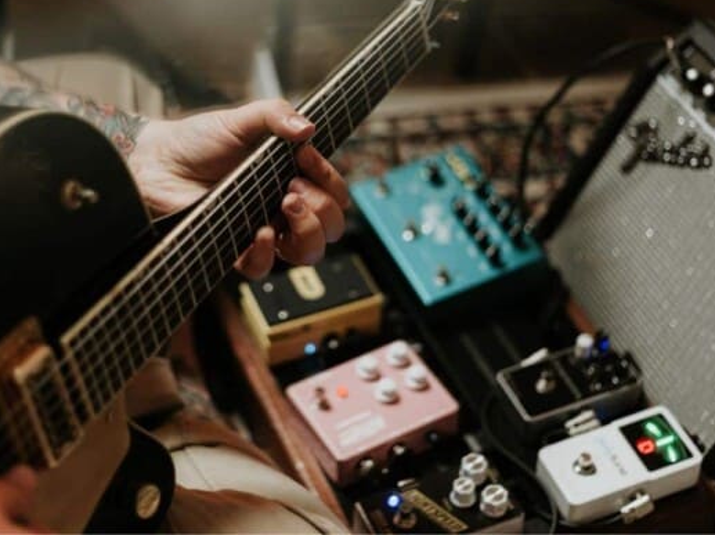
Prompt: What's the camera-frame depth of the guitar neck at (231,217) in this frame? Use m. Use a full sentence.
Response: The camera is separated from the guitar neck at (231,217) by 1.347 m.

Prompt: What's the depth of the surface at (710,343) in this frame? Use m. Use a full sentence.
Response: The camera is separated from the surface at (710,343) by 1.559 m.

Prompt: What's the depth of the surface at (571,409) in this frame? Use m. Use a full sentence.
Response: The camera is separated from the surface at (571,409) by 1.572 m.

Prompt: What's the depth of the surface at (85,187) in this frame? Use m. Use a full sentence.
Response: The camera is separated from the surface at (85,187) by 1.227 m.

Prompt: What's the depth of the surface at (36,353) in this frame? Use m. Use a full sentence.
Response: The camera is separated from the surface at (36,353) by 1.189 m.

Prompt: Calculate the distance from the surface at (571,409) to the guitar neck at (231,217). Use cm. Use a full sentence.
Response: Measured point to point, the surface at (571,409) and the guitar neck at (231,217) are 43.8 cm apart.

